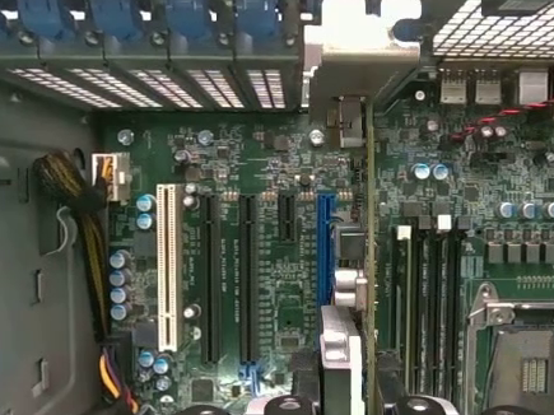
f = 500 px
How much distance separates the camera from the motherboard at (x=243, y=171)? I'd estimate 26.9 centimeters.
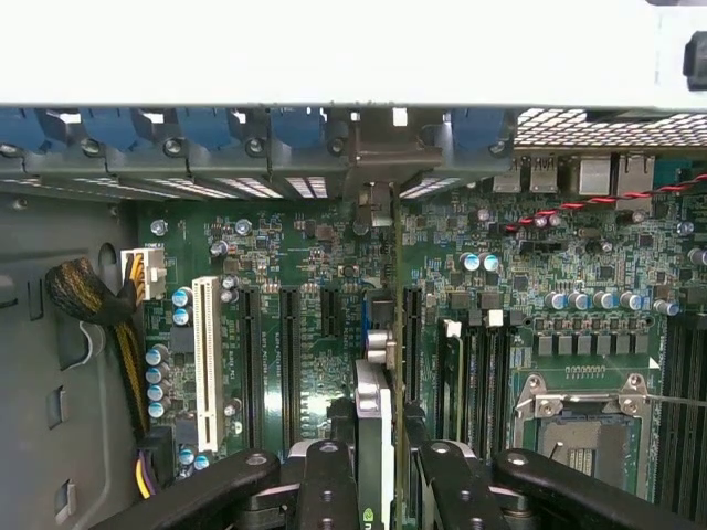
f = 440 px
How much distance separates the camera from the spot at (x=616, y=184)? I'd estimate 19.5 centimeters.
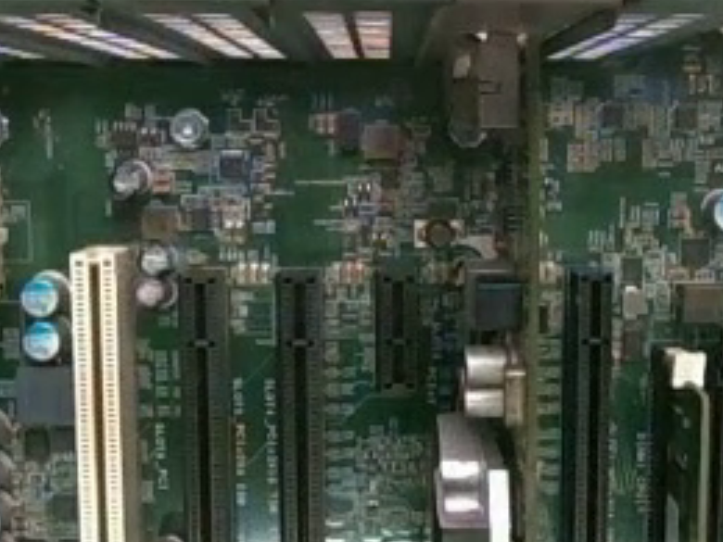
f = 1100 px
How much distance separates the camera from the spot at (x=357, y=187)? I'd estimate 23.3 centimeters.
